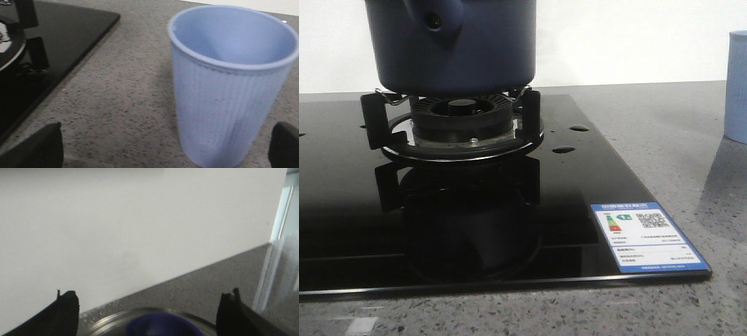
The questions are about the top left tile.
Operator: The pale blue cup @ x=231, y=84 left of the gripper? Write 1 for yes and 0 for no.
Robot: 0
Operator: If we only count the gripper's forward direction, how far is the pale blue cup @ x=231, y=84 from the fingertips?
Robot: about 0.040 m
